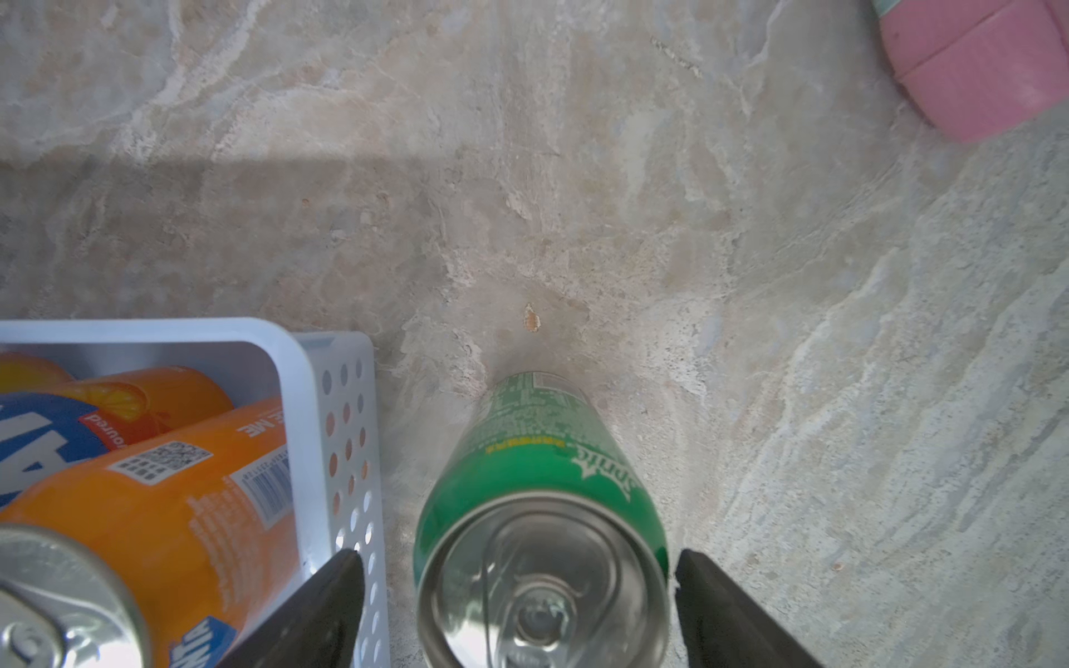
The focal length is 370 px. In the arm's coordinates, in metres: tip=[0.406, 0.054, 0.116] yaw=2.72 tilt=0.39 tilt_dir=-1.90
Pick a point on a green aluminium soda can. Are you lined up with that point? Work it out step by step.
Green aluminium soda can: pixel (538, 462)
Spot straight below the gripper: (520, 569)
Gap right in the image ≈ 0.004 m
Gap up in the image ≈ 0.028 m
Image right, in the arm's axes = (cos(yaw), sin(yaw)) = (cos(2.72), sin(2.72)) = (-0.912, 0.409)
Image up, in the arm's axes = (-sin(yaw), cos(yaw)) = (-0.409, -0.912)
Move = gap right * image right + gap up * image up = 0.004 * (-0.912, 0.409) + 0.028 * (-0.409, -0.912) = (-0.015, -0.024) m
Goal = tip + move = (0.406, 0.054) + (-0.015, -0.024) = (0.391, 0.030) m
Distance to move = sqrt((-0.015)^2 + (-0.024)^2) = 0.028 m
Lined up (within 0.02 m)? 0.028 >= 0.02, so no
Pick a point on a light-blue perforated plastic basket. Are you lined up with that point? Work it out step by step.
Light-blue perforated plastic basket: pixel (341, 440)
Spot straight below the gripper: (520, 569)
Gap right in the image ≈ -0.067 m
Gap up in the image ≈ 0.018 m
Image right, in the arm's axes = (cos(yaw), sin(yaw)) = (cos(2.72), sin(2.72)) = (-0.912, 0.409)
Image up, in the arm's axes = (-sin(yaw), cos(yaw)) = (-0.409, -0.912)
Move = gap right * image right + gap up * image up = -0.067 * (-0.912, 0.409) + 0.018 * (-0.409, -0.912) = (0.054, -0.044) m
Goal = tip + move = (0.406, 0.054) + (0.054, -0.044) = (0.460, 0.010) m
Distance to move = sqrt(0.054^2 + (-0.044)^2) = 0.070 m
Lined up (within 0.02 m)? 0.070 >= 0.02, so no
